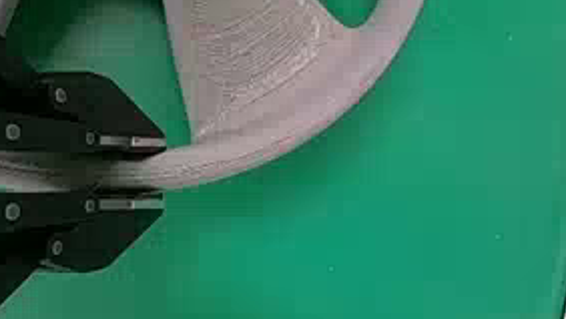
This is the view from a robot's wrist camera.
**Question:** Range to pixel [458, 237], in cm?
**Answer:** Roughly 31.5 centimeters.

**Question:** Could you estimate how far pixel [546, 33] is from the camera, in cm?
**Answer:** 35.0 centimeters from the camera.

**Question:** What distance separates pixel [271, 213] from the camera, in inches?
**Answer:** 10.3 inches.

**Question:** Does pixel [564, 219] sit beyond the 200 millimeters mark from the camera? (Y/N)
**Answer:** Y.

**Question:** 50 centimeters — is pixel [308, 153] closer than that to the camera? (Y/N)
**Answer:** Y.

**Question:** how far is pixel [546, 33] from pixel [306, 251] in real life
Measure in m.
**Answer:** It comes to 0.282 meters.

